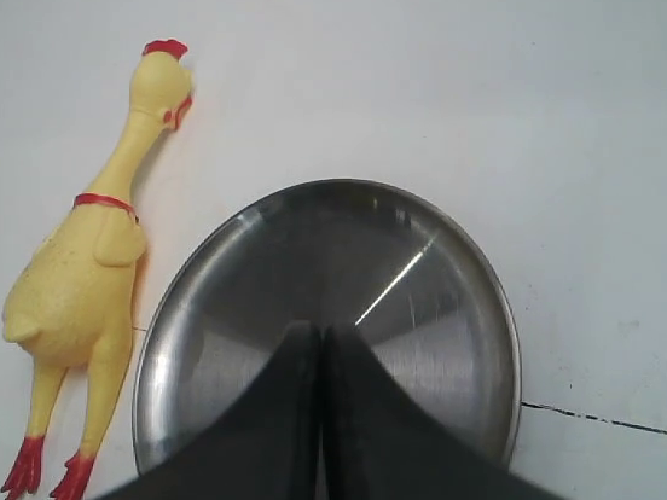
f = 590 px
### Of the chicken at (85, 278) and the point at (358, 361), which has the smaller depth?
point at (358, 361)

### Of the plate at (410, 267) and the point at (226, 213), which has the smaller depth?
plate at (410, 267)

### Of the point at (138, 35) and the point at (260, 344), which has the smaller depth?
point at (260, 344)

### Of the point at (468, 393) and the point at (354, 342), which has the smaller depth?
point at (354, 342)

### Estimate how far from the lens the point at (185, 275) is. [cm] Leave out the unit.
45.0

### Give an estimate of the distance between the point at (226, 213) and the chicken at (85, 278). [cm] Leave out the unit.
11.7

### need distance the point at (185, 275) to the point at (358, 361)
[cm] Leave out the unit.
37.1

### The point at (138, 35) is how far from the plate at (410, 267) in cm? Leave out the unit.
42.5

